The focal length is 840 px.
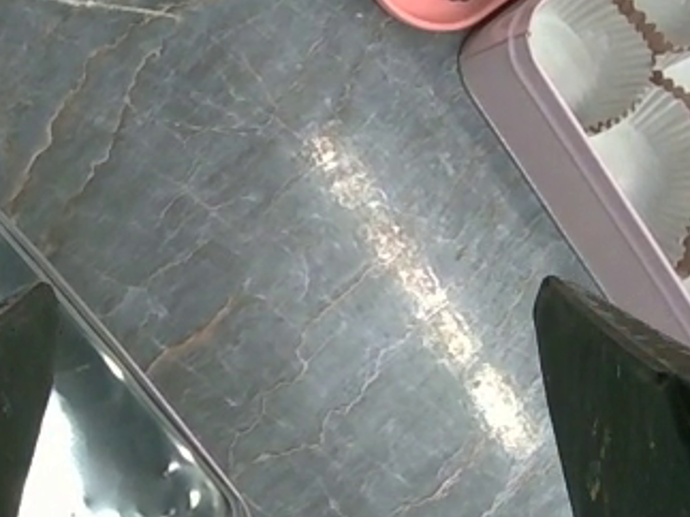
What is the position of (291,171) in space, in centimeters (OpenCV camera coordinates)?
(-2.2, -3.6, 34.3)

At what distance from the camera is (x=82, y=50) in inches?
12.41

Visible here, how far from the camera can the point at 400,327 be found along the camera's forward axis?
0.360 m

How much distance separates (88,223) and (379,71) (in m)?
0.135

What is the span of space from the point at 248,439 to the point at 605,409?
0.242 metres

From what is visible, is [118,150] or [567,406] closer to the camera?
[567,406]

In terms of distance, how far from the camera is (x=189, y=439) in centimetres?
33.3

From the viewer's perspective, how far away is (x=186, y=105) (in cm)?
32.9

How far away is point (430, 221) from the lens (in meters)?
0.362

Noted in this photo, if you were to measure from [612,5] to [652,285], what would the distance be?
0.383 ft

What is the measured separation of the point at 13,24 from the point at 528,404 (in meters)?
0.267

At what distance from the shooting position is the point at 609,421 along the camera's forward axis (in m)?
0.116

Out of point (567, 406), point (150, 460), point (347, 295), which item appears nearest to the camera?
point (567, 406)

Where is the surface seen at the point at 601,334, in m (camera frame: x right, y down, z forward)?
(0.035, 0.010, 0.119)

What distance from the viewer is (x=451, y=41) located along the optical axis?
36.2 centimetres

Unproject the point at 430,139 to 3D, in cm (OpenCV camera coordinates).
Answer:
(3.6, -5.1, 36.0)

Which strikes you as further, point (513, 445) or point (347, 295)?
point (513, 445)

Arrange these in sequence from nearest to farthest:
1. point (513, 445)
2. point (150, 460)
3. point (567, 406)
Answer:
1. point (567, 406)
2. point (150, 460)
3. point (513, 445)

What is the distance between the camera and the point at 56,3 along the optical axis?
1.022ft

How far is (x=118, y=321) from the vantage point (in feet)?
1.064

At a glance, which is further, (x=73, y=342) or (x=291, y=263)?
(x=291, y=263)

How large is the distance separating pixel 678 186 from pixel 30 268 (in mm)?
270

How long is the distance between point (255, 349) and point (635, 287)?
0.162 metres
